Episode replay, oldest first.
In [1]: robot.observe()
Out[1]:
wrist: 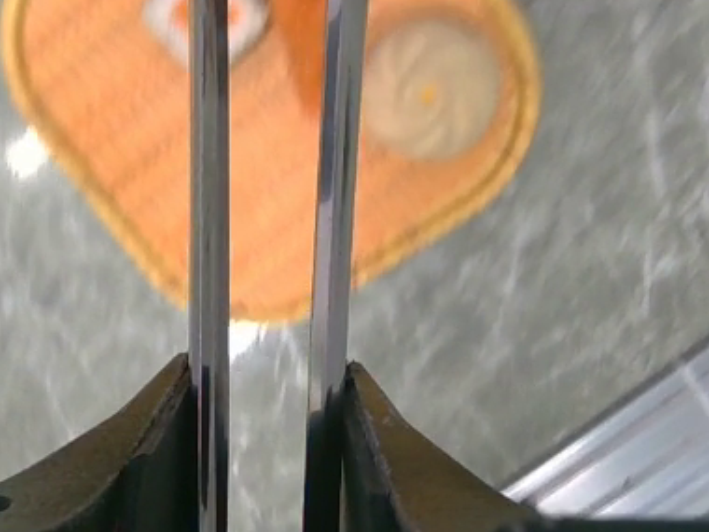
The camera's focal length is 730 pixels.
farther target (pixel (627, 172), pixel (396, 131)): pixel (627, 172)
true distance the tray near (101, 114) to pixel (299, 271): 4 in
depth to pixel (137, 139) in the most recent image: 13 in
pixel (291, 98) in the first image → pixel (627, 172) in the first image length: 7 in
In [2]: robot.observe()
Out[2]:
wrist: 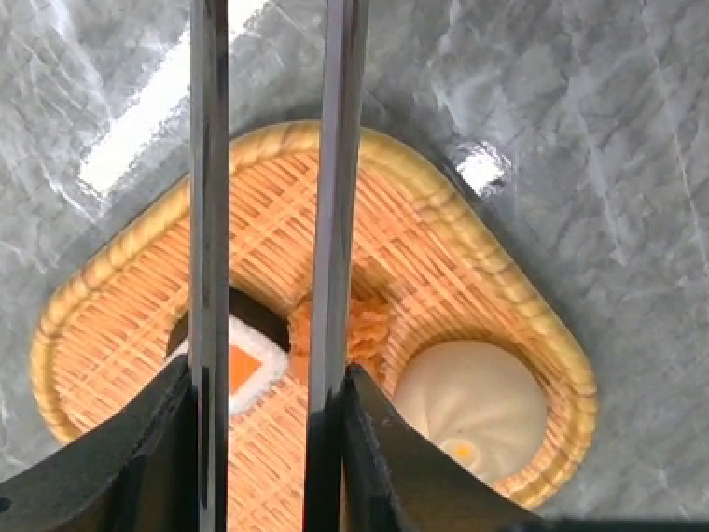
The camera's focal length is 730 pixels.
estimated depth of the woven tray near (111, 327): 11 in
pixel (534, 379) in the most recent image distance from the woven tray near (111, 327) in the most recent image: 7 in
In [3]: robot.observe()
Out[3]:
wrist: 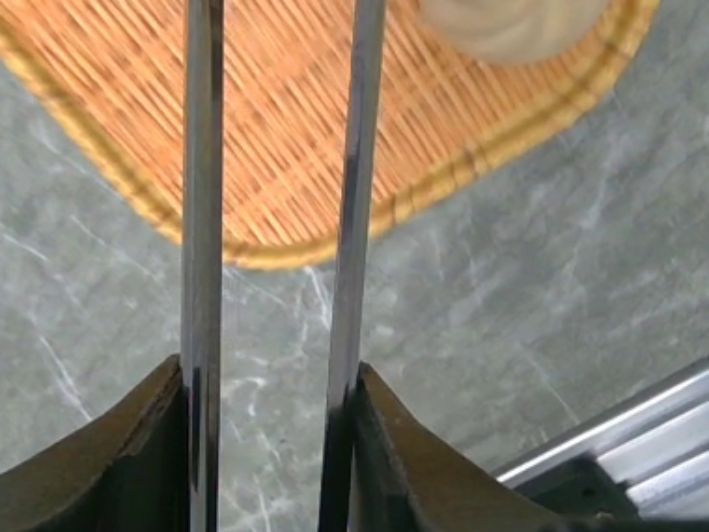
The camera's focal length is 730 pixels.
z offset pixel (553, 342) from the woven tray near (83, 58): 3 in
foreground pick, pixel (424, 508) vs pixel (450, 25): pixel (424, 508)
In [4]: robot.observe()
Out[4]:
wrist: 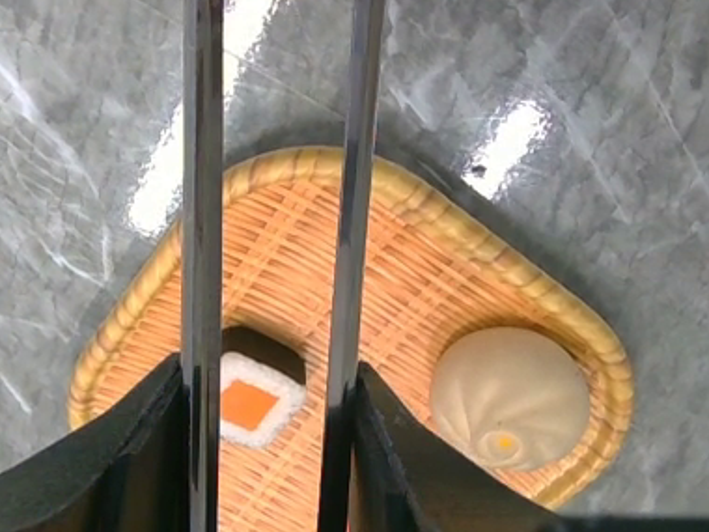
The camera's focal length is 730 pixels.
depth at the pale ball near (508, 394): 10 in
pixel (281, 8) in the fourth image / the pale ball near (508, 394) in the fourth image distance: 6 in
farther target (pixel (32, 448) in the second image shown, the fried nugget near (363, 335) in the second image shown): pixel (32, 448) in the second image shown
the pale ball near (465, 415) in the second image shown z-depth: 11 in
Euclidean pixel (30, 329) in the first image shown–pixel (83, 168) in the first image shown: 4 in
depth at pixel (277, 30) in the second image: 10 in
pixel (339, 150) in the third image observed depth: 11 in
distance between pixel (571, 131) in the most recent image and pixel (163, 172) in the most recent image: 6 in
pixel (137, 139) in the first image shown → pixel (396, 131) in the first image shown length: 5 in
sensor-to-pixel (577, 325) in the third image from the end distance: 12 in
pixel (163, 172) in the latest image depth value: 11 in
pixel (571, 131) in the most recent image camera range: 10 in
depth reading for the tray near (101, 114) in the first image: 12 in
